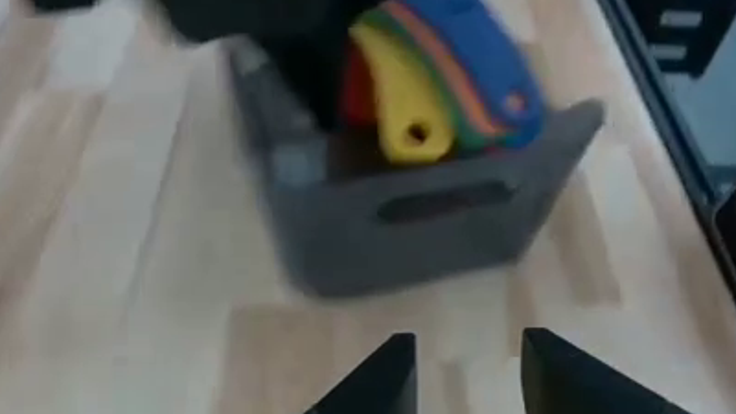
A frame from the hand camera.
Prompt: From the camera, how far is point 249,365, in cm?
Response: About 24.2 centimeters

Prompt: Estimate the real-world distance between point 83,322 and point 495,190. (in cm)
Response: About 17.9 centimeters

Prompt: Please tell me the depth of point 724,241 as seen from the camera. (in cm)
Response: About 27.8 centimeters

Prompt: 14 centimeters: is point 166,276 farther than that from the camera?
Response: Yes

